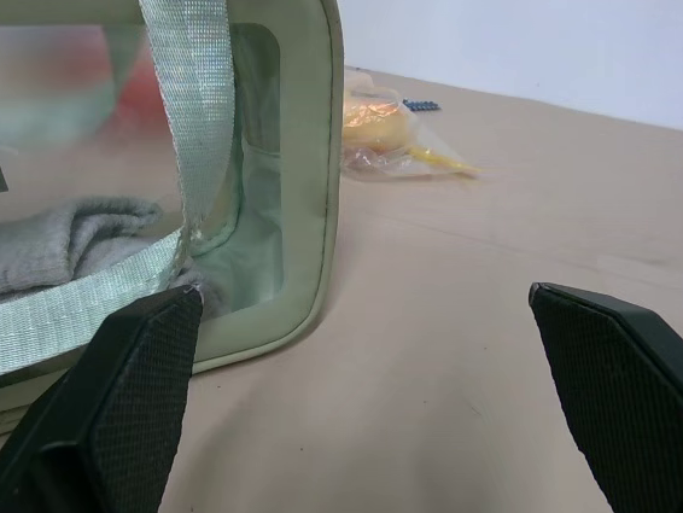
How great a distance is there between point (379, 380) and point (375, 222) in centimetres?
12.5

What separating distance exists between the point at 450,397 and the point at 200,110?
134 mm

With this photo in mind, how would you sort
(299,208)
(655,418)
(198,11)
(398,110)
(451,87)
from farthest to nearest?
(451,87) > (398,110) > (299,208) > (198,11) > (655,418)

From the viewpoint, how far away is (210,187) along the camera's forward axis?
0.159m

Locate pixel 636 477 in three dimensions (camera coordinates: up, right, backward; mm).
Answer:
(-32, 43, -72)

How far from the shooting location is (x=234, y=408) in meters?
0.170

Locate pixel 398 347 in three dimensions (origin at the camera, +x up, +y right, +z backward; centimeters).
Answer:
(-3.8, 2.4, -20.3)

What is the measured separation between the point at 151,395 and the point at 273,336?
0.128m

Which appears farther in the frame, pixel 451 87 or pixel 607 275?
pixel 451 87

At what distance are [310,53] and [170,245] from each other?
8.0cm

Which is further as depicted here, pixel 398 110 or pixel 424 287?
pixel 398 110

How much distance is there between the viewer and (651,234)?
1.050 feet

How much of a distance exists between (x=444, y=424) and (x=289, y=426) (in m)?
0.055

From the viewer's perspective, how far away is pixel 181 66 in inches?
5.25

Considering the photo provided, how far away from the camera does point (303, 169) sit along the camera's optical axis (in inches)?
6.99

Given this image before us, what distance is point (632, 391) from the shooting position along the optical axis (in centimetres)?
7.2

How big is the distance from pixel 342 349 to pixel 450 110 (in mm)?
388

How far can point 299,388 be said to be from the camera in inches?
7.10

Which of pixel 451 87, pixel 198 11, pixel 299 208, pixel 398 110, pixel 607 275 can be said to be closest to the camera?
pixel 198 11

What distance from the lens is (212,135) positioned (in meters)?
0.150

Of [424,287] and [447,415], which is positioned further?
[424,287]

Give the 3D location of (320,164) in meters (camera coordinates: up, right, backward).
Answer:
(0.034, -0.008, -0.178)

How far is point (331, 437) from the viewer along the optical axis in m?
0.163
